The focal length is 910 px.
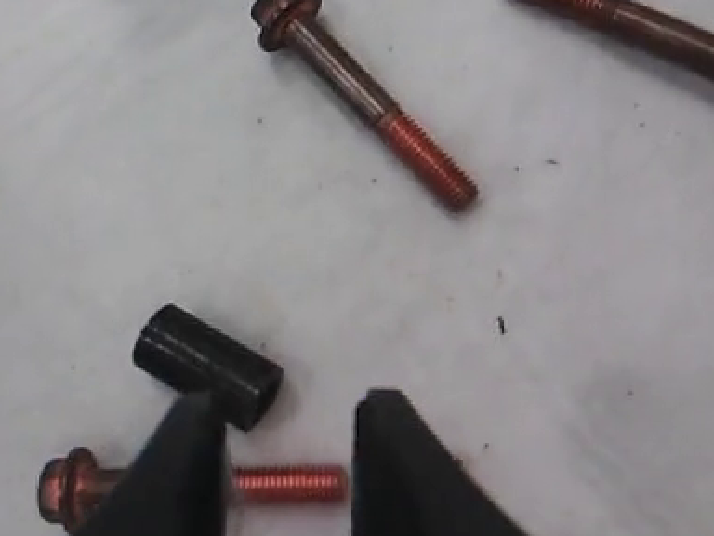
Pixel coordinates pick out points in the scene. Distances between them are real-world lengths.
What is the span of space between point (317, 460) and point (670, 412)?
8.3 cm

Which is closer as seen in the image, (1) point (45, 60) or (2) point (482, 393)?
(2) point (482, 393)

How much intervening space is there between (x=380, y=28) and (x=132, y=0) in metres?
0.07

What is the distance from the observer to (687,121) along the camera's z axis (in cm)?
21.9

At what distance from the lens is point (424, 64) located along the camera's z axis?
233mm

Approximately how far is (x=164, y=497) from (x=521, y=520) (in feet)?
0.48

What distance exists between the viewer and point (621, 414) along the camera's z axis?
21.6cm

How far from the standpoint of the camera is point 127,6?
0.25 metres

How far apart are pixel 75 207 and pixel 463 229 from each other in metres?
0.11

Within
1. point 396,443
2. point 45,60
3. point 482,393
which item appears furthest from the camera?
point 45,60

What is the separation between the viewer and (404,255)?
229mm

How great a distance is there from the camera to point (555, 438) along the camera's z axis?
21.8cm

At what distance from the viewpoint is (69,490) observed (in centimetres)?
22.9

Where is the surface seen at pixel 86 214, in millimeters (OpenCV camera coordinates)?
(-75, -15, 247)

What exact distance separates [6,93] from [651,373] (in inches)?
7.41

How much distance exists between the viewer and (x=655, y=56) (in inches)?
8.70

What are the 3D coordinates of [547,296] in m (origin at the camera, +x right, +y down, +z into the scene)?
(0.045, 0.007, 0.221)

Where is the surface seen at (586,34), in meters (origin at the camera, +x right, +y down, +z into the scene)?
(0.056, -0.057, 0.225)

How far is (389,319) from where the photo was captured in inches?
8.98

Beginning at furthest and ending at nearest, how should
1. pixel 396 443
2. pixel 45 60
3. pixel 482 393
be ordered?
1. pixel 45 60
2. pixel 482 393
3. pixel 396 443

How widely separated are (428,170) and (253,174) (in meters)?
0.05

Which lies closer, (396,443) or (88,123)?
(396,443)
